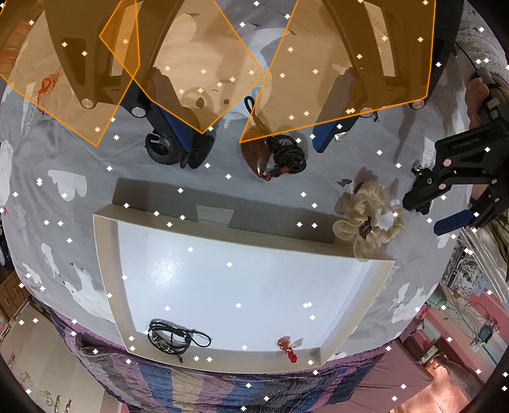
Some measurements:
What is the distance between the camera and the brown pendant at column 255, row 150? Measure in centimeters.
About 15.9 cm
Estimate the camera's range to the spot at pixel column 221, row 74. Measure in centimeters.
About 14.5 cm
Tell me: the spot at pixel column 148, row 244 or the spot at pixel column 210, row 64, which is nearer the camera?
The spot at pixel column 210, row 64
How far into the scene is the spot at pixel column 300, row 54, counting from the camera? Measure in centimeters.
About 14.5 cm
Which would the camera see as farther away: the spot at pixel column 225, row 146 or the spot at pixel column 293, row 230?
The spot at pixel column 293, row 230
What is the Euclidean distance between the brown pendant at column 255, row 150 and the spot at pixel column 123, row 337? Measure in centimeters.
About 30.2 cm
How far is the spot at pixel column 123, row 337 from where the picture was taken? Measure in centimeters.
About 18.4 cm
